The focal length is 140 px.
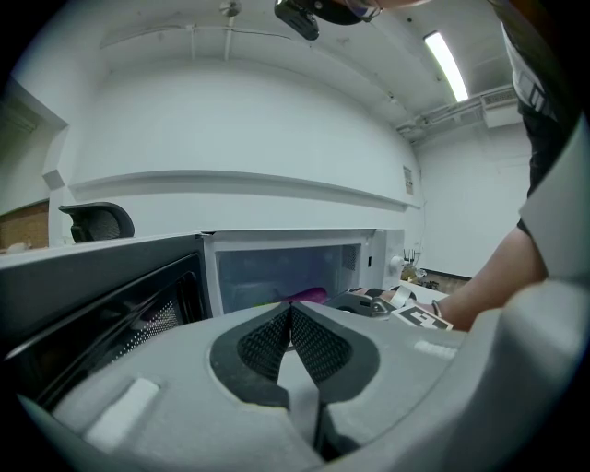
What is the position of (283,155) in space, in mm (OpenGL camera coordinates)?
(-86, 742, -1218)

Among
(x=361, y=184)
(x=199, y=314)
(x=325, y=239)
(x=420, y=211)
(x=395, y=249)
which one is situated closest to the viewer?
(x=199, y=314)

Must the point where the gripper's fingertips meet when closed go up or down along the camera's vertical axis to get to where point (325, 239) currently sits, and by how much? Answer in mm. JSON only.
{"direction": "up", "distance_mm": 43}

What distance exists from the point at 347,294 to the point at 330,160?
156.4 centimetres

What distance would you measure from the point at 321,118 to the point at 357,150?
625 millimetres

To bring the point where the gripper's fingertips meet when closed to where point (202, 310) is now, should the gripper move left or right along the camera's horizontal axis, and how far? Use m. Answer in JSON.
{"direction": "left", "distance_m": 0.127}

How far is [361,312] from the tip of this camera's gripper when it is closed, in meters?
0.121

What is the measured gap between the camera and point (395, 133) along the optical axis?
2.078 metres

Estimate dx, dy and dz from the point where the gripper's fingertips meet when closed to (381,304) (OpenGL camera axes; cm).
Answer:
(10.1, -3.5, -3.4)

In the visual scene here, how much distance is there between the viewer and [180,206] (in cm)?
102.0

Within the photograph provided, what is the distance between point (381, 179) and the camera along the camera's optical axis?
1.791 metres

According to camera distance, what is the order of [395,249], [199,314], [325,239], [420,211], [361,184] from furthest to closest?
[420,211] > [361,184] > [395,249] > [325,239] > [199,314]

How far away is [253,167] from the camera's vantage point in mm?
1119

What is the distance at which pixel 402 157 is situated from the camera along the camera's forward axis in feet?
6.959

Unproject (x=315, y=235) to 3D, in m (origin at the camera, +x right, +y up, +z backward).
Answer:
(0.041, -0.004, -0.243)

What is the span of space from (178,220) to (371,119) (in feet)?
9.999

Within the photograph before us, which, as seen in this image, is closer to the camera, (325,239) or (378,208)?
(325,239)

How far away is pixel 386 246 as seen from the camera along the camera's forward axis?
10.54 inches

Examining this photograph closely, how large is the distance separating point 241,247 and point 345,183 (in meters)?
1.583

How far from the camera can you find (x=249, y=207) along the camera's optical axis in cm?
126.4

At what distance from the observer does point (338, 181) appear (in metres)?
1.466

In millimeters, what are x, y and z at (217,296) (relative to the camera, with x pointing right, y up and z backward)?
(-121, -101, -197)

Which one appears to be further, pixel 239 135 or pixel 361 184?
pixel 361 184

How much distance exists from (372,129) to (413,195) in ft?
5.132

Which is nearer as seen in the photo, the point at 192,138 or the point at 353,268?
the point at 353,268

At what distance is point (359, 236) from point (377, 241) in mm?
49

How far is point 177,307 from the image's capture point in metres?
0.116
